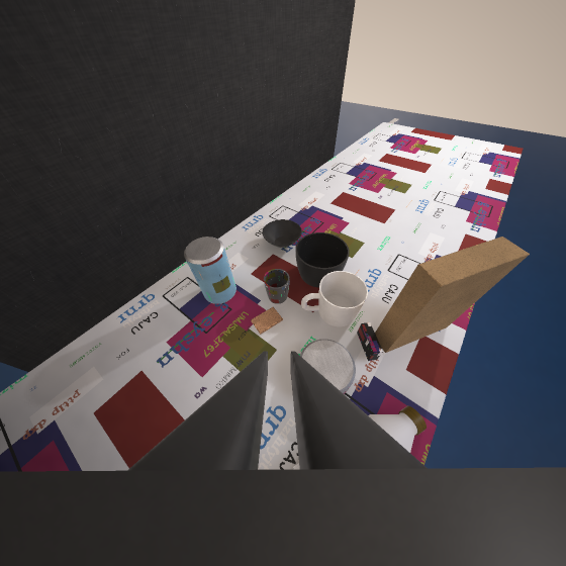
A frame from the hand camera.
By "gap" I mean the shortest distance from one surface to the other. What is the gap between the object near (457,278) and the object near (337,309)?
About 37 millimeters
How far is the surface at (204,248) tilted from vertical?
About 90°
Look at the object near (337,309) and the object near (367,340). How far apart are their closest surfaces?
About 17 millimeters
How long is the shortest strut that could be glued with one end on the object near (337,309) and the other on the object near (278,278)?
About 37 millimeters
